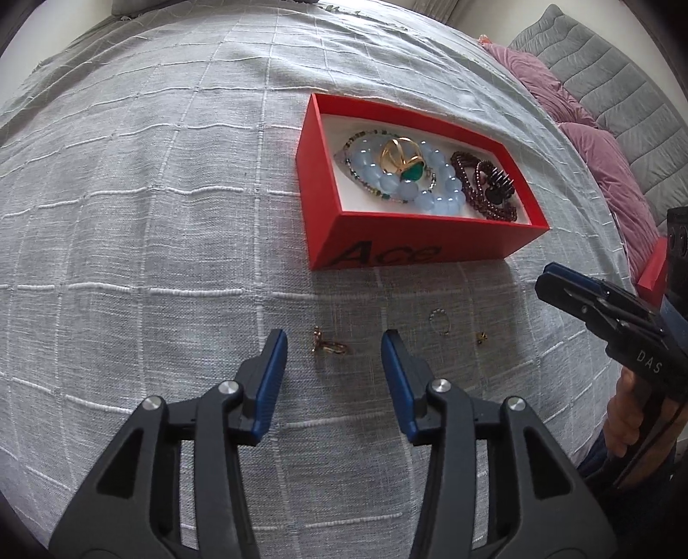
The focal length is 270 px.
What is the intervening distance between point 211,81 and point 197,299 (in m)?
0.231

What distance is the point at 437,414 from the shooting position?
65 mm

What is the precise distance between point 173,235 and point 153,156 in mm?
76

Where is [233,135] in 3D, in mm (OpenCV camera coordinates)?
(-78, -106, 178)

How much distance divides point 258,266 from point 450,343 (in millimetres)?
130

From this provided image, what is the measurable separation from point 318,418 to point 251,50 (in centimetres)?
38.1

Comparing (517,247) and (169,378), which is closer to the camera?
(169,378)

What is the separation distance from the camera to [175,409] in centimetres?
6.9

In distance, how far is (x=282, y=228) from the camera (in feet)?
0.518

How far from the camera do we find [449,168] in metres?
0.157

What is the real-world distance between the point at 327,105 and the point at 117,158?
0.556 ft

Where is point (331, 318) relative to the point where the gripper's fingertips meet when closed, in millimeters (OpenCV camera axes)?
(-1, -8, 14)

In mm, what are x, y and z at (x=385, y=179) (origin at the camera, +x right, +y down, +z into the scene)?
(29, -50, 139)

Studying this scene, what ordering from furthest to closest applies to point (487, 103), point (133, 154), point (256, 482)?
point (487, 103) → point (133, 154) → point (256, 482)

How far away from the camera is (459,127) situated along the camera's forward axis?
16.9 centimetres

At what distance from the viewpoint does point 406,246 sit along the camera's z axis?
0.140 m

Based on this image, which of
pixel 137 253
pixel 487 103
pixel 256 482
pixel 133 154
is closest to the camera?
pixel 256 482

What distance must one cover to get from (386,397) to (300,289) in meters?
0.079

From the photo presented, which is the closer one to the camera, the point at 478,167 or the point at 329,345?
the point at 329,345

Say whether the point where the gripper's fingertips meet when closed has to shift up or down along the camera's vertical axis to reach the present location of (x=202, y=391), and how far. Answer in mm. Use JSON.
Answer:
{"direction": "down", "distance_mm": 26}

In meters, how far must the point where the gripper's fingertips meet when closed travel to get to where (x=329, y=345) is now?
0.010

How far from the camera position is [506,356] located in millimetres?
166

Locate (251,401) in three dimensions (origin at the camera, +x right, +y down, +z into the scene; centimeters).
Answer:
(-2.5, 4.1, 7.3)

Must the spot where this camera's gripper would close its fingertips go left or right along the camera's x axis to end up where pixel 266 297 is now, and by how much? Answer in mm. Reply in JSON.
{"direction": "left", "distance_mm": 35}

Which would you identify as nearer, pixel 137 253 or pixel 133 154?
pixel 137 253

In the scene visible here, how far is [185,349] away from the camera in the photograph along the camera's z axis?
0.118 metres

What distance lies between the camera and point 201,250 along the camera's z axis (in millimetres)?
139
